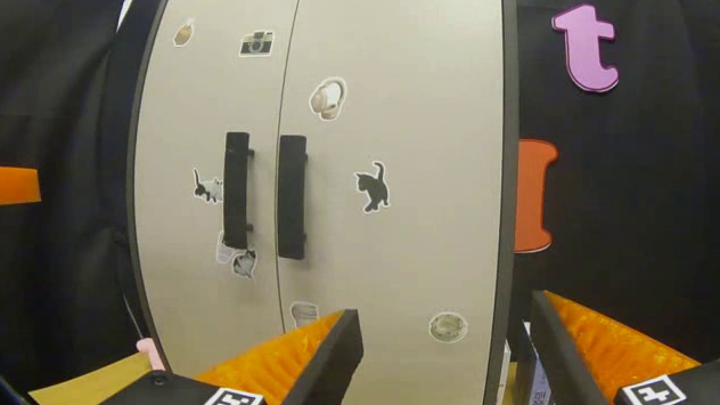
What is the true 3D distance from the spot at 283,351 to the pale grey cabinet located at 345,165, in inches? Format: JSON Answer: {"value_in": 12.3}
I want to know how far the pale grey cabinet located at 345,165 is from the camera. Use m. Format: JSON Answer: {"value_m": 0.411}
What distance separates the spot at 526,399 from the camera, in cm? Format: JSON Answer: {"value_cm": 51.3}
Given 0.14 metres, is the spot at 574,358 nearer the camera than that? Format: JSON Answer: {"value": true}
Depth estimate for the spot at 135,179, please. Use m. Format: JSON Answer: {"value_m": 0.471}
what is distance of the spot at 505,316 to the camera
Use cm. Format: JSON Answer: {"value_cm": 39.4}
